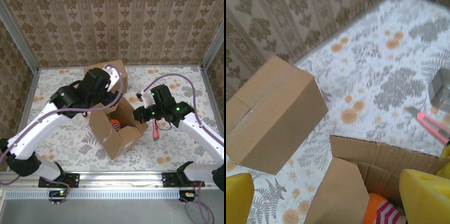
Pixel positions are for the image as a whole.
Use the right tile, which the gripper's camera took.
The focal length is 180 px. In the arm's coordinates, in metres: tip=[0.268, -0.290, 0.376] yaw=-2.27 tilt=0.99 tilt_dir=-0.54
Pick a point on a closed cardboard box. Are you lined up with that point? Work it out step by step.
Closed cardboard box: at (265, 115)
Going straight down, the gripper lands at: (353, 201)
Offset right in the image ≈ -0.167 m
Offset up in the image ≈ 0.165 m
Image right, in the arm's axes = (cos(yaw), sin(yaw)) = (cos(-2.27), sin(-2.27)) = (-0.644, -0.765)
Image up, in the arm's axes = (-sin(yaw), cos(yaw)) = (0.765, -0.644)
Move = offset right × image right + offset up × image up = -0.167 × (-0.644, -0.765) + 0.165 × (0.765, -0.644) = (0.234, 0.021) m
Target = tip + move = (0.268, -0.290) + (0.234, 0.021) = (0.502, -0.269) m
Distance to move = √(0.234² + 0.021²) = 0.235 m
Lined up (within 0.02 m)? 0.235 ≥ 0.02, so no
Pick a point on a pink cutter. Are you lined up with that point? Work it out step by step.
Pink cutter: at (432, 125)
Going straight down, the gripper lands at: (353, 201)
Offset right in the image ≈ 0.183 m
Offset up in the image ≈ 0.169 m
Image right, in the arm's axes = (cos(yaw), sin(yaw)) = (cos(-2.27), sin(-2.27)) = (-0.644, -0.765)
Image up, in the arm's axes = (-sin(yaw), cos(yaw)) = (0.765, -0.644)
Move = offset right × image right + offset up × image up = 0.183 × (-0.644, -0.765) + 0.169 × (0.765, -0.644) = (0.011, -0.249) m
Target = tip + move = (0.268, -0.290) + (0.011, -0.249) = (0.279, -0.539) m
Distance to move = √(0.011² + (-0.249)²) = 0.249 m
Lined up (within 0.02 m)? 0.249 ≥ 0.02, so no
